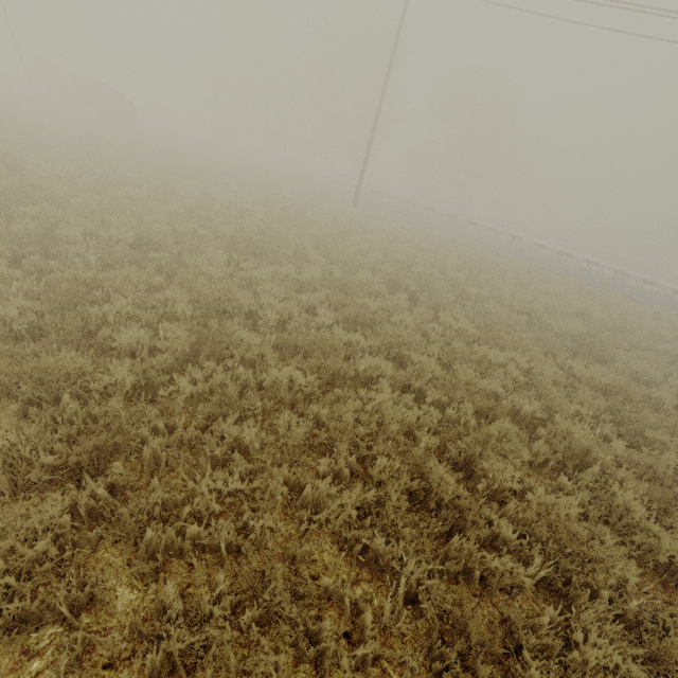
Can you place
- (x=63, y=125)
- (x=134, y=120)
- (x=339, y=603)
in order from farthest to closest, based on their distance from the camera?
(x=134, y=120) > (x=63, y=125) > (x=339, y=603)

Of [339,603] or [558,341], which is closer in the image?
[339,603]

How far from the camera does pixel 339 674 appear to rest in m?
2.51

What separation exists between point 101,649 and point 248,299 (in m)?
4.89

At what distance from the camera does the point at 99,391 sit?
4215mm

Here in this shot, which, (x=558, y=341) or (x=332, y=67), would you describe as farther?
(x=332, y=67)

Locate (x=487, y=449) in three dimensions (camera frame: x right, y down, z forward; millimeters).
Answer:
(1952, 1452, 4445)

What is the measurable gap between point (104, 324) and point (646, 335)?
16.7 meters

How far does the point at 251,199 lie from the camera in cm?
1529

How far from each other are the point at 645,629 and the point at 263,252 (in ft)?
30.8

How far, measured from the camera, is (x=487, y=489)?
14.1ft

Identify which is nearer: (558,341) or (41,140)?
(558,341)

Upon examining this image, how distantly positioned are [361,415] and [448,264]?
35.1 ft

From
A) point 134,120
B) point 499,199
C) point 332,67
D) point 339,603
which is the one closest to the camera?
point 339,603

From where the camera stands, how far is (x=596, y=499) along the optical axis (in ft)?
14.4

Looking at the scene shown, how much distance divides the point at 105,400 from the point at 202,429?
1184mm

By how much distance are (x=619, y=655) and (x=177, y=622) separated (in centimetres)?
335

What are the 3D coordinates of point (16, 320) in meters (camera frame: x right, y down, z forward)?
(-4.37, -0.25, 4.60)

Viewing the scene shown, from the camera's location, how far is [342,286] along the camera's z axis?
8.75 metres

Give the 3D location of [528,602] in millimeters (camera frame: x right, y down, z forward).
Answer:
(1862, 2592, 3338)

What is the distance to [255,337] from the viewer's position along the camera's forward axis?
569cm

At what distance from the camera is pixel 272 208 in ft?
51.4

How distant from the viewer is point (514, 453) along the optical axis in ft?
15.9
